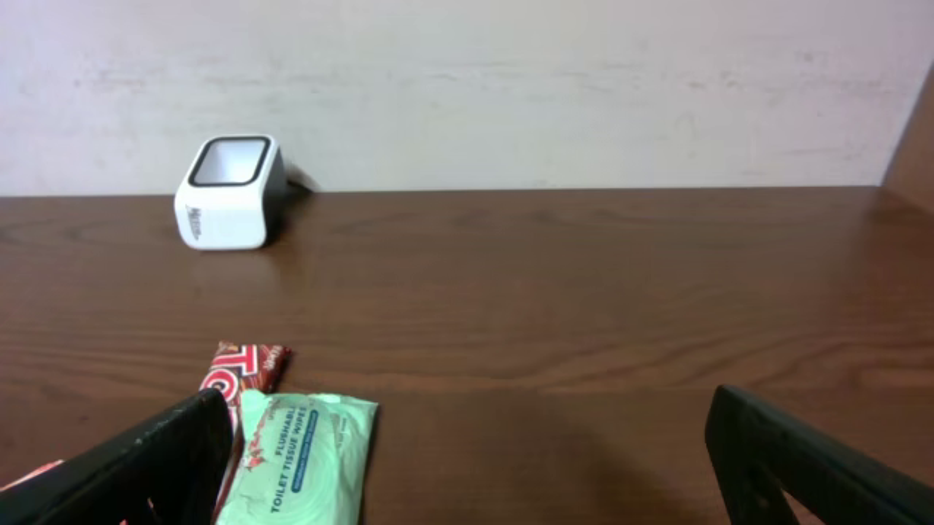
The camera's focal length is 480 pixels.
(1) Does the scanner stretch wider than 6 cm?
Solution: yes
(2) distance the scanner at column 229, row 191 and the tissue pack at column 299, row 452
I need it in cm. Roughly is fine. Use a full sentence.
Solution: The distance of the scanner from the tissue pack is about 31 cm.
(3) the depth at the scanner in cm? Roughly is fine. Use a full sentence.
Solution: The range from the camera to the scanner is 46 cm.
